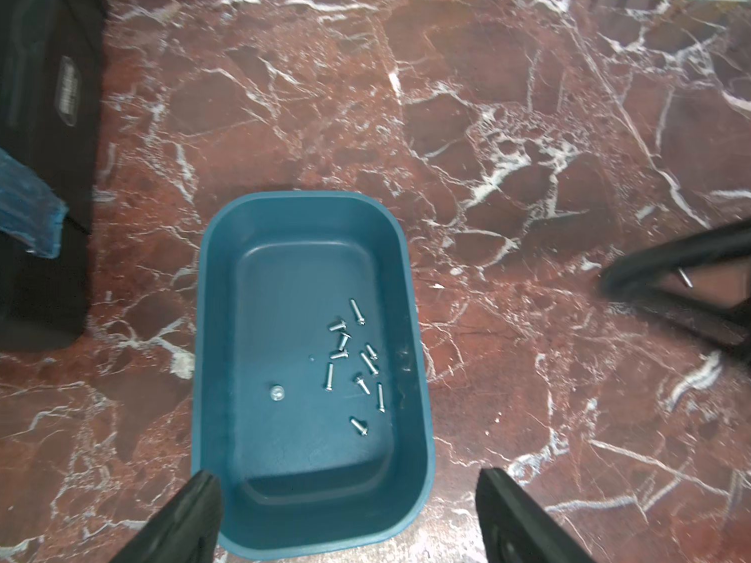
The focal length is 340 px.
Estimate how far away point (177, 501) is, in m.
0.079
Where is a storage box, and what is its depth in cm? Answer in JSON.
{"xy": [285, 284], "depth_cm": 32.2}
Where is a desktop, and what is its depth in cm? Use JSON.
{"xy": [544, 149], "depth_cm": 41.2}
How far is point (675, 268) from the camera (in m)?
0.164
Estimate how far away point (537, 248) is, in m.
0.373
